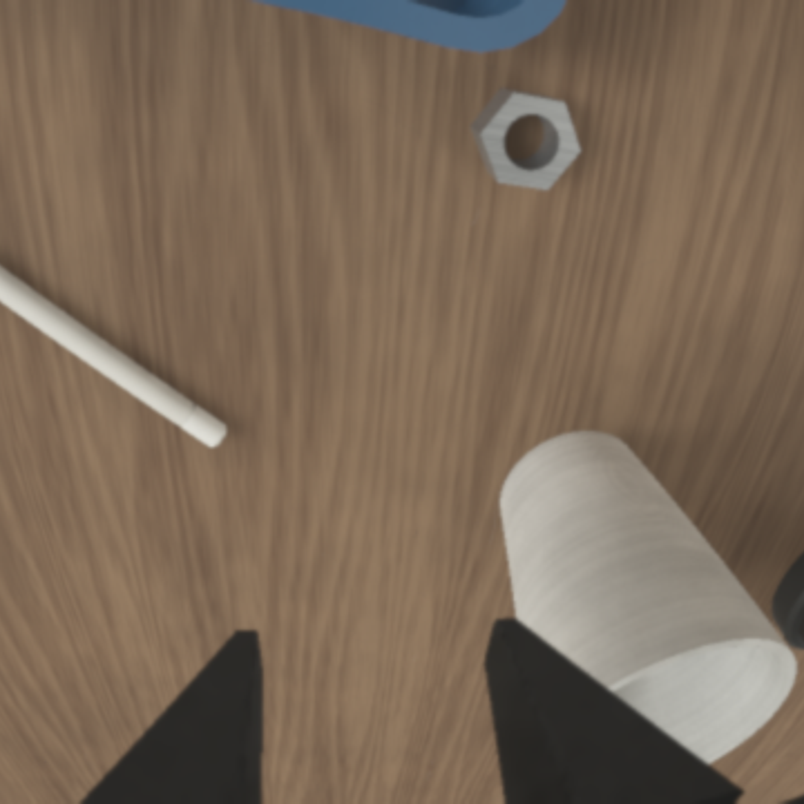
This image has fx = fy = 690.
[INFO] gripper-closest of the cup at pixel [639, 595] and the nut: The cup.
[INFO] distance, fingertips to the pen: 0.15 meters.
[INFO] closer to TCP (the surface at [358, 409]/the surface at [36, 613]): The surface at [358, 409].
